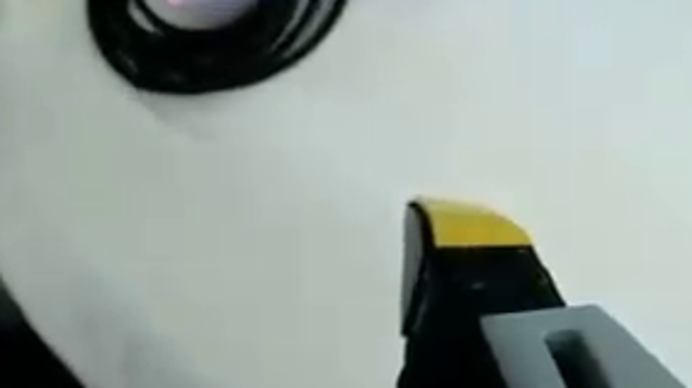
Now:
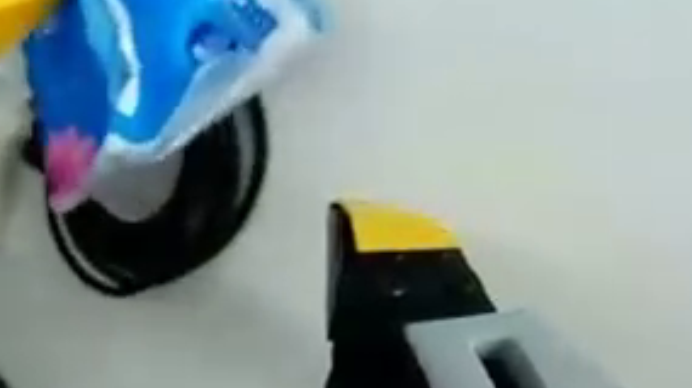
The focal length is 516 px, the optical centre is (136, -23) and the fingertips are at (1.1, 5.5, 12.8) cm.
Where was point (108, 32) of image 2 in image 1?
out of view
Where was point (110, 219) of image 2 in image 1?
[150, 15]
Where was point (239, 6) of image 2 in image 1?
out of view
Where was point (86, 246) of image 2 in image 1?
[112, 30]
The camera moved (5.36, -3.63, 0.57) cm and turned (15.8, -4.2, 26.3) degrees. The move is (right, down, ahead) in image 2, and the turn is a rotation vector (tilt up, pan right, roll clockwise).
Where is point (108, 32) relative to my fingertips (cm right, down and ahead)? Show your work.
Same point in image 1: out of view, so can't triangulate
Estimated depth ≈ 15.4 cm
Right of the camera = (x - centre x) · depth / focal length = (108 - 136) · 15.4 / 516 = -0.8 cm
Down from the camera = (y - centre y) · depth / focal length = (32 - (-23)) · 15.4 / 516 = 1.6 cm
From the fingertips = (right, down, depth) - fingertips = (-0.8, 1.6, 15.4) - (1.1, 5.5, 12.8) = (-1.9, -3.9, 2.6) cm
Between the fingers? no
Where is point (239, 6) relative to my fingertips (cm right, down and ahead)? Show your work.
Same point in image 1: out of view, so can't triangulate
Estimated depth ≈ 14.8 cm
Right of the camera = (x - centre x) · depth / focal length = (239 - 136) · 14.8 / 516 = 3.0 cm
Down from the camera = (y - centre y) · depth / focal length = (6 - (-23)) · 14.8 / 516 = 0.8 cm
From the fingertips = (right, down, depth) - fingertips = (3.0, 0.8, 14.8) - (1.1, 5.5, 12.8) = (1.9, -4.7, 2.0) cm
Between the fingers? no
